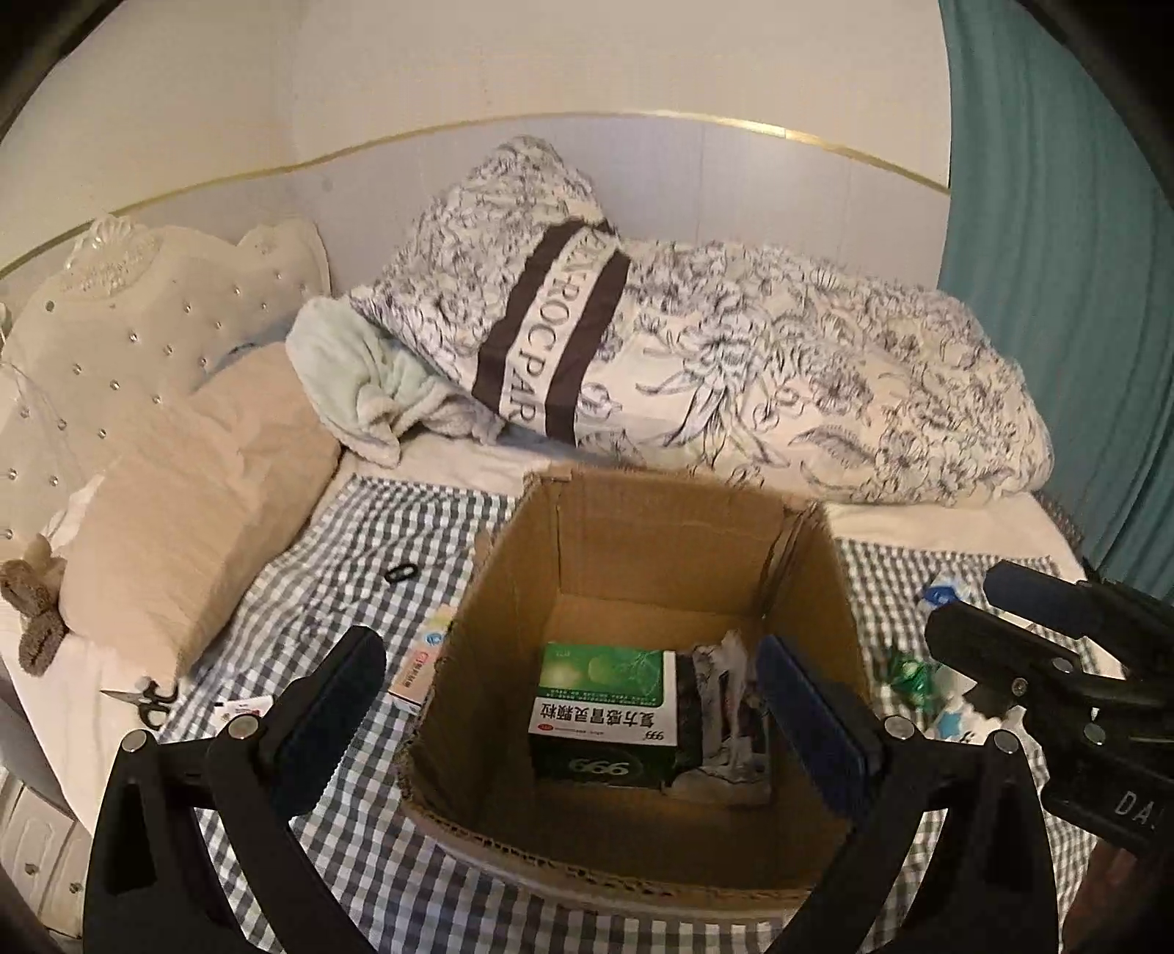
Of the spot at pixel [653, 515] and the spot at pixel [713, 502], the spot at pixel [713, 502] is higher.
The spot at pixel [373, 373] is 10.4 cm above the bed.
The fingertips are 23.1 cm off the bed.
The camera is 34.1 cm above the bed.
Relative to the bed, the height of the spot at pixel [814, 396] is 12.9 cm.
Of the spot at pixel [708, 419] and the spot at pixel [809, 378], the spot at pixel [809, 378] is higher.
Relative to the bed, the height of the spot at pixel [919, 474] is 6.2 cm.
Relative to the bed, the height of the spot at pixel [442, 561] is 0.0 cm.
